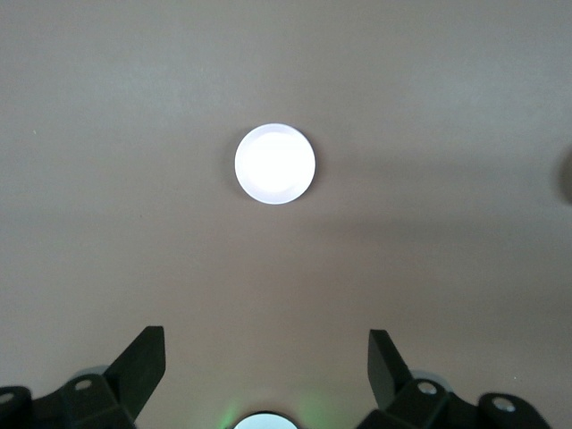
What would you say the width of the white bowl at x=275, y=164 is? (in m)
That'd be about 0.13 m.
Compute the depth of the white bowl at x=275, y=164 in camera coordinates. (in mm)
Looks like 557 mm.
